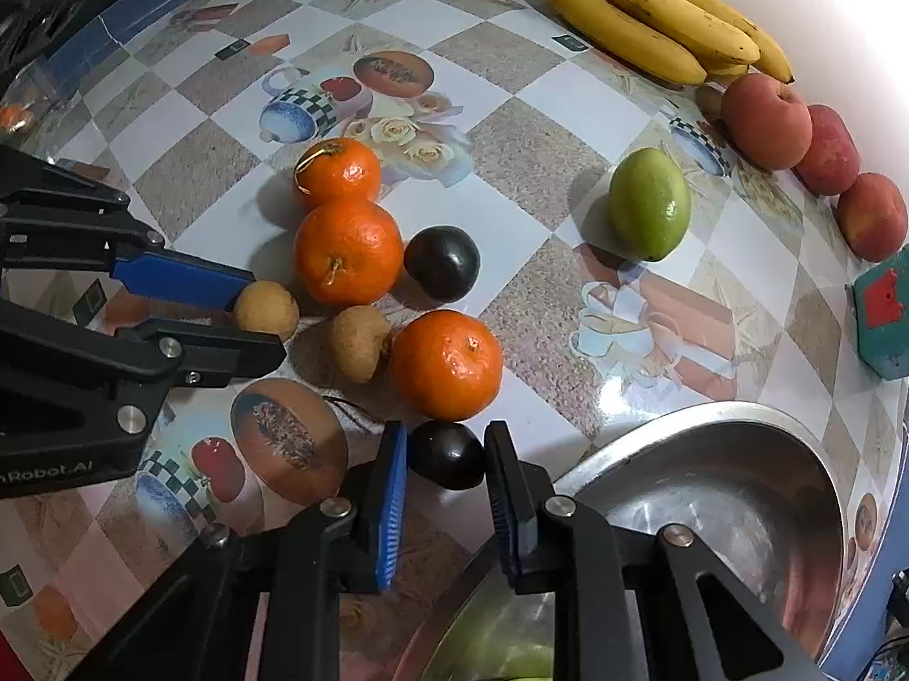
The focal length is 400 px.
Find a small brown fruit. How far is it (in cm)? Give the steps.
Position in the image: (359, 332)
Edges: (344, 373), (368, 305)
Size in the image = sqrt((368 - 344)**2 + (373 - 305)**2) = 72 px
Physical size ~ 2.5 cm
Depth = focal length * physical size / size in the image = 400 * 2.5 / 72 = 13.9 cm
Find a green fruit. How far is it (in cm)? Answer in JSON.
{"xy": [648, 196], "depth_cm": 14.1}
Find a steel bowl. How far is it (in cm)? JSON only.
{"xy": [738, 472], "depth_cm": 13.2}
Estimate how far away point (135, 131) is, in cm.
18.1
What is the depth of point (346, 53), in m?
0.200
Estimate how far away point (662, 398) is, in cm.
14.9
